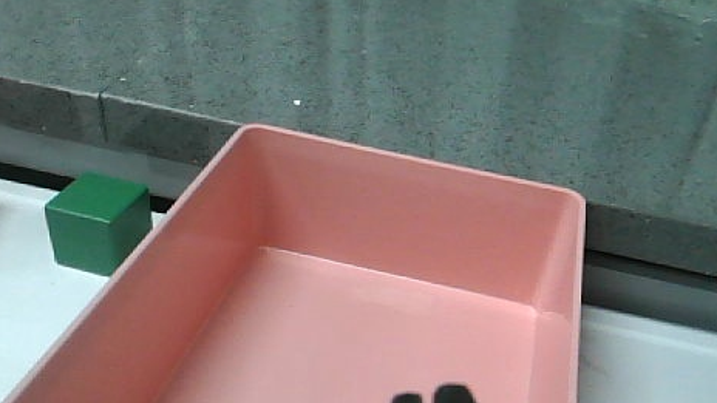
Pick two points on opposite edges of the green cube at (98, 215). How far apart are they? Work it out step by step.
Physical span ≈ 6.5 cm
Edge pixels: (85, 269), (108, 177)
Span in the image = √((108 - 85)² + (269 - 177)²) = 95 px
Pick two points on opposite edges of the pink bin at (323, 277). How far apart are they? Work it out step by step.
Physical span ≈ 24.5 cm
Edge pixels: (28, 376), (575, 376)
Span in the image = 575 - 28 = 547 px
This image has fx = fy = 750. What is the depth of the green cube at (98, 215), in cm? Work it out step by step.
Depth = focal length × physical span / span in the image = 750 × 6.5 / 95 = 51.3 cm
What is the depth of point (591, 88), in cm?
64.7
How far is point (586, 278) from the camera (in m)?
0.549
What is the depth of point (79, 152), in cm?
56.5
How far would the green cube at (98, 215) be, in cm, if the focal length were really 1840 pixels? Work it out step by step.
Depth = focal length × physical span / span in the image = 1840 × 6.5 / 95 = 125.9 cm
